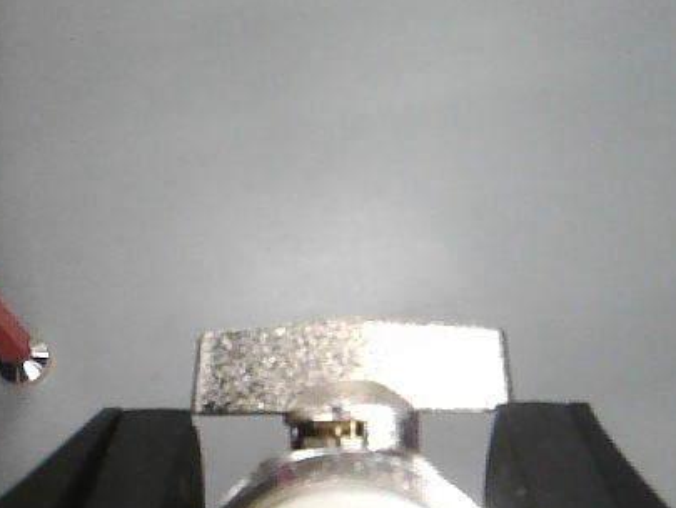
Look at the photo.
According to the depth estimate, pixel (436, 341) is 0.25m from the camera.
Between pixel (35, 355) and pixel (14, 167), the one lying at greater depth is pixel (14, 167).
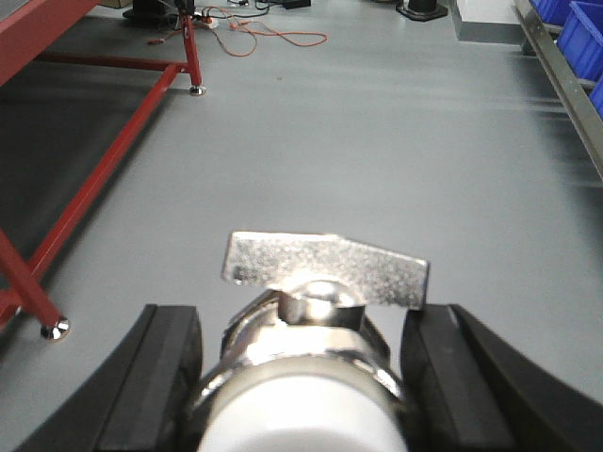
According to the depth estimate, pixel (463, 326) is 0.12m from the camera.
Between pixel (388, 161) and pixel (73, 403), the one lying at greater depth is pixel (388, 161).
